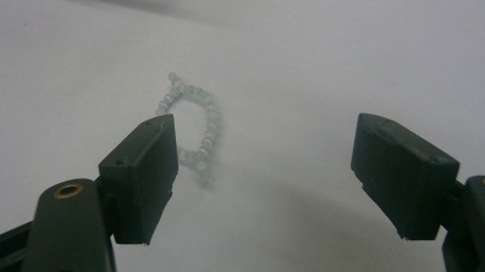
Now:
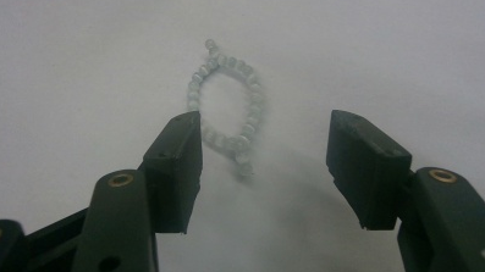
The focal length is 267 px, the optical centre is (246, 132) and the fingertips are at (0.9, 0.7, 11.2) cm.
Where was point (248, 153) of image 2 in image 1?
[205, 162]
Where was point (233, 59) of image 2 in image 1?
[192, 86]
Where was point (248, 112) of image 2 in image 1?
[206, 129]
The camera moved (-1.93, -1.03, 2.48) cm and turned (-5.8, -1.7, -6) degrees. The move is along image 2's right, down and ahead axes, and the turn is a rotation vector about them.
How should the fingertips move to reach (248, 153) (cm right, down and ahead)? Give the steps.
In image 1: (205, 162)
Lens distortion: small
Corrected for the turn = (205, 162) rotated by (5.8, 1.7, 6) degrees = (212, 131)
Disparity in x = 212 - 248 = -36 px
Pixels from centre = 212 - 246 = -34 px
Depth = (focal length · move right - pixels from centre · move ahead) / disparity = (267 · (-1.93) - (-34) · 2.48) / (-36) = (-515.31 - (-84.32)) / (-36) = -430.99 / (-36) = 12.0 cm
Right of the camera = (x - centre x) · depth / focal length = (248 - 246) · 12.0 / 267 = 0.1 cm
Down from the camera = (y - centre y) · depth / focal length = (153 - 132) · 12.0 / 267 = 0.9 cm
Offset = (right, down, depth) - fingertips = (0.1, 0.9, 12.0) - (0.9, 0.7, 11.2) = (-0.8, 0.2, 0.8) cm
If I closed now, would that point be between the fingertips? maybe
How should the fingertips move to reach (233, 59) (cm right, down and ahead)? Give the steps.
In image 1: (192, 86)
Lens distortion: small
Corrected for the turn = (192, 86) rotated by (5.8, 1.7, 6) degrees = (206, 53)
Disparity in x = 206 - 233 = -27 px
Pixels from centre = 206 - 246 = -40 px
Depth = (focal length · move right - pixels from centre · move ahead) / disparity = (267 · (-1.93) - (-40) · 2.48) / (-27) = (-515.31 - (-99.2)) / (-27) = -416.11 / (-27) = 15.4 cm
Right of the camera = (x - centre x) · depth / focal length = (233 - 246) · 15.4 / 267 = -0.7 cm
Down from the camera = (y - centre y) · depth / focal length = (59 - 132) · 15.4 / 267 = -4.2 cm
Offset = (right, down, depth) - fingertips = (-0.7, -4.2, 15.4) - (0.9, 0.7, 11.2) = (-1.6, -4.9, 4.2) cm
If I closed now, would that point be between the fingertips? no
